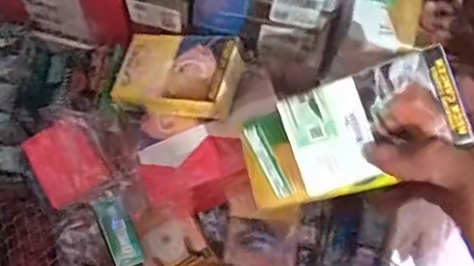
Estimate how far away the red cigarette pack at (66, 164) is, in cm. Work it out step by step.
Endpoints: (45, 128), (85, 197)
True size ≈ 5.8 cm
Size in pixels = √((85 - 45)² + (197 - 128)²) = 80 px
Focal length ≈ 570 px
Depth = focal length × true size / size in pixels = 570 × 5.8 / 80 = 41.3 cm
